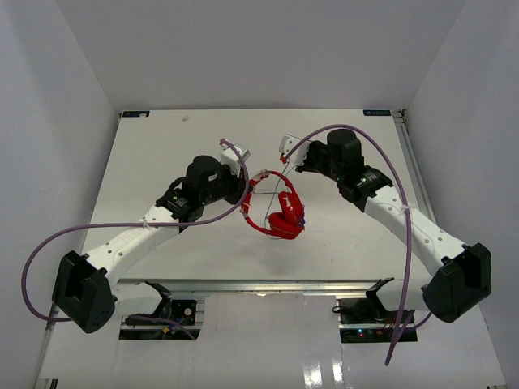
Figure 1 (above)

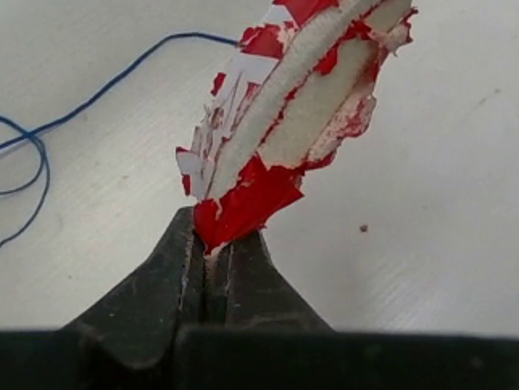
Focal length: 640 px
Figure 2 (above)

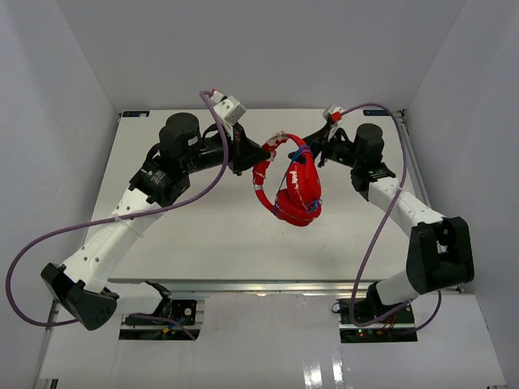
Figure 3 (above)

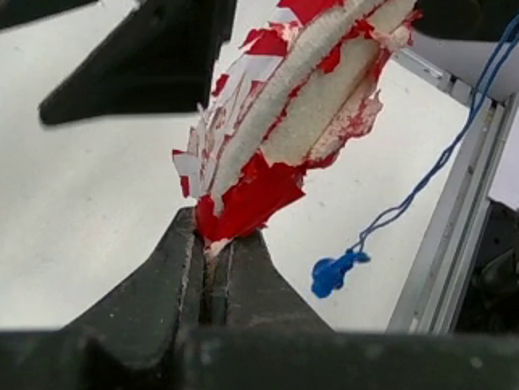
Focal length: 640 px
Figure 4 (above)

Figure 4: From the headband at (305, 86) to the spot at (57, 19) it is 57.0 cm.
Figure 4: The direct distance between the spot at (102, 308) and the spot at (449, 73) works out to 75.7 cm.
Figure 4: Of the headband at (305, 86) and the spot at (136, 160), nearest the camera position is the headband at (305, 86).
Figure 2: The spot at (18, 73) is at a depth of 32.5 cm.
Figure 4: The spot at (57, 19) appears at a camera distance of 61.7 cm.
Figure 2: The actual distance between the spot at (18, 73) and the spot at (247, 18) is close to 13.0 cm.
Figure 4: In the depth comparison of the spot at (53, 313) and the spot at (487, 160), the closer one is the spot at (53, 313).
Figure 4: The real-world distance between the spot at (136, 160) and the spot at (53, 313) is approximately 15.6 cm.
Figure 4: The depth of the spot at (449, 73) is 78.2 cm.
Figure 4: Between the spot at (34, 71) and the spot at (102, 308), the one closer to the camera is the spot at (102, 308).
